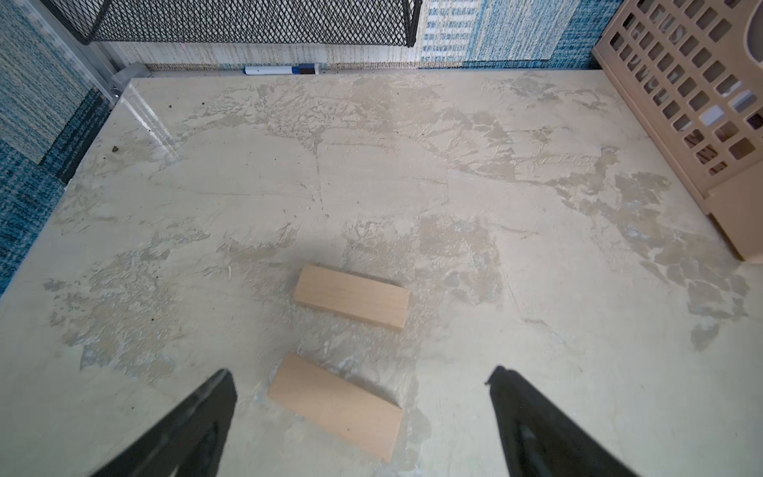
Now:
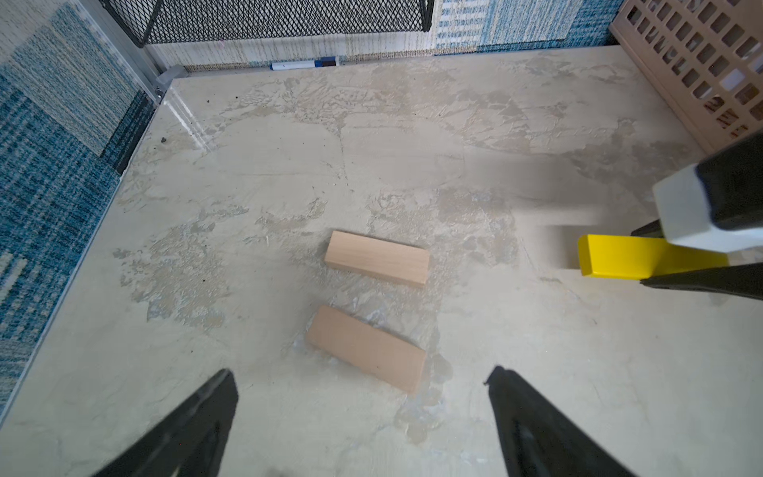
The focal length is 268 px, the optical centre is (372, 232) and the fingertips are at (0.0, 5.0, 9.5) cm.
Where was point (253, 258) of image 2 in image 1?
[212, 292]
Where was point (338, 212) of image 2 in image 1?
[311, 240]
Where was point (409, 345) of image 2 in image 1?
[384, 399]
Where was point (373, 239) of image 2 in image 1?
[349, 273]
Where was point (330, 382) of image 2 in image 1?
[295, 444]
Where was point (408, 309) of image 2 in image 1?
[384, 354]
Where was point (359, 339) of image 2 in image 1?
[329, 391]
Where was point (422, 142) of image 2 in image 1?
[404, 163]
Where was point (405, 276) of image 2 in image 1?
[382, 318]
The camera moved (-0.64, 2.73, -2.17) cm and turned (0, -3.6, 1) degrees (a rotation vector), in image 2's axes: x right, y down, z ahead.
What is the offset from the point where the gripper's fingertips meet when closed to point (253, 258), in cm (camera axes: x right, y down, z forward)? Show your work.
In image 1: (212, 292)
Lens distortion: small
Without the rotation = (212, 292) rotated by (0, 3.6, -1) degrees = (235, 292)
Shift in y = 292 − 258 = 34 px
Pixels from centre = 292 − 232 = 60 px
Depth = (focal length × move down − pixels from centre × move ahead) ÷ shift = (268 × 2.73 − 60 × (-2.17)) ÷ 34 = (731.64 − (-130.2)) ÷ 34 = 861.84 ÷ 34 = 25.3 cm
Right of the camera ≈ -11.2 cm
Down from the camera ≈ 2.3 cm
Offset = (right, down, depth) − fingertips = (-11.2, 2.3, 25.3) − (0.0, 5.0, 9.5) = (-11.2, -2.7, 15.8) cm
Is that point where the fingertips would close? no
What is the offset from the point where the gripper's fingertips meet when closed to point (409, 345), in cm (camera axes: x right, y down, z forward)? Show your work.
In image 1: (384, 399)
Lens distortion: small
Without the rotation = (384, 399) rotated by (0, 3.6, -1) degrees = (404, 399)
Shift in y = 399 − 345 = 54 px
Pixels from centre = 399 − 232 = 167 px
Depth = (focal length × move down − pixels from centre × move ahead) ÷ shift = (268 × 2.73 − 167 × (-2.17)) ÷ 54 = (731.64 − (-362.39)) ÷ 54 = 1094.03 ÷ 54 = 20.3 cm
Right of the camera ≈ 2.8 cm
Down from the camera ≈ 8.0 cm
Offset = (right, down, depth) − fingertips = (2.8, 8.0, 20.3) − (0.0, 5.0, 9.5) = (2.8, 3.0, 10.8) cm
Is that point where the fingertips would close? no
